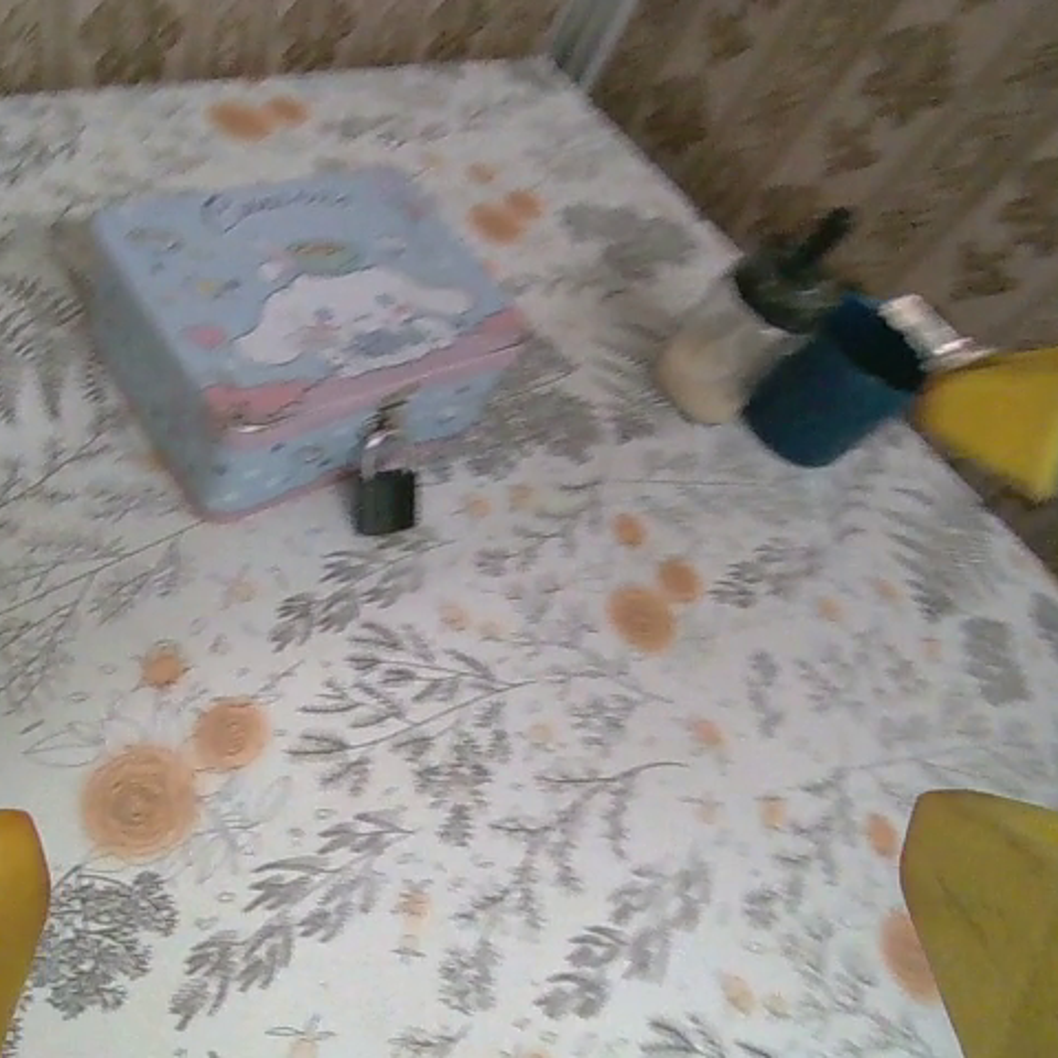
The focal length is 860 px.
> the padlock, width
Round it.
Somewhere near 1 in.
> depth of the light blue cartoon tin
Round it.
15 in from the camera.
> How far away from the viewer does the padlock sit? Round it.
Depth: 16 in.
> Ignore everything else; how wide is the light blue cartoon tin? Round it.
About 7 in, judging by the image.
